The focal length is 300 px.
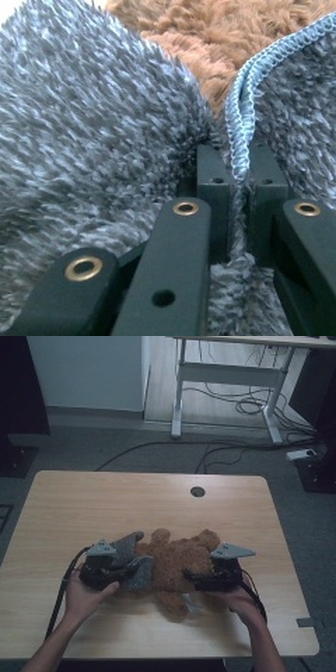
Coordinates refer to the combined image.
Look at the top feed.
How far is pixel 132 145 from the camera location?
12.1cm

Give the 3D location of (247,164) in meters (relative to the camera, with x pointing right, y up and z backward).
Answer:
(0.024, 0.001, -0.091)

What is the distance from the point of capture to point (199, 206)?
7.5cm

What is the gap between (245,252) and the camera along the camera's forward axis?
0.09 meters

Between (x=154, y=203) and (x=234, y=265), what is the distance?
0.04 m

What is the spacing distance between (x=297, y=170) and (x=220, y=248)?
0.05 metres

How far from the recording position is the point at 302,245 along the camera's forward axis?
0.06 metres

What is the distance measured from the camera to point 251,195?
8.3 cm

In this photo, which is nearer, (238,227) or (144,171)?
(238,227)

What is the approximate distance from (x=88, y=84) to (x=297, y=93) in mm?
81

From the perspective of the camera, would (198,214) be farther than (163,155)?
No

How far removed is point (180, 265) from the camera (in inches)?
2.27

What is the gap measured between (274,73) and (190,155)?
4.3cm

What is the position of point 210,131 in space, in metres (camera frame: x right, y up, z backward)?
(0.015, 0.013, -0.106)

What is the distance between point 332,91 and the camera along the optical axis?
11.3cm

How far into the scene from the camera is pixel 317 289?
54mm

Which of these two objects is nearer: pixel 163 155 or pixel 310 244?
pixel 310 244

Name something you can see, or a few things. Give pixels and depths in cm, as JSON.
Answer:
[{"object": "grey cloth", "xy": [53, 140], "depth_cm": 12.2}]
